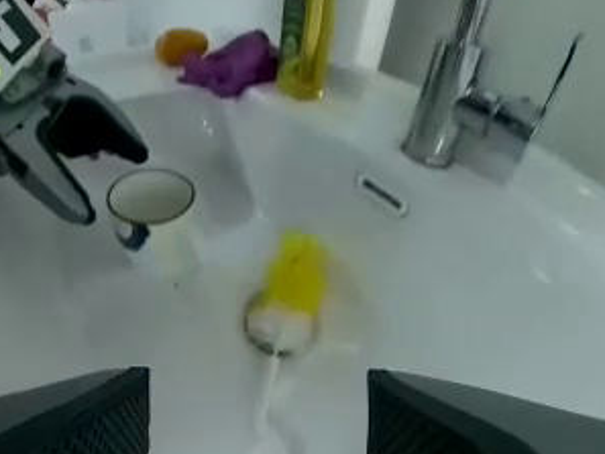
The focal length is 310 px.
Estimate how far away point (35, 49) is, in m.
0.18
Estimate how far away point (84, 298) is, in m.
0.28
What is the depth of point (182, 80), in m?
0.41
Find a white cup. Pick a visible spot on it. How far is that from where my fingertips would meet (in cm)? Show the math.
Where the fingertips would meet: pixel (247, 361), depth ≈ 10.7 cm
White cup: pixel (168, 235), depth ≈ 26.8 cm
Ahead = object depth - fingertip depth = 26.8 - 10.7 = 16.1 cm
Right of the fingertips ≈ -8.1 cm
Down from the fingertips ≈ -3.7 cm
Straight-line distance = √(ahead² + right² + down²) = √(16.1² + (-8.1)² + (-3.7)²) = 18.4 cm
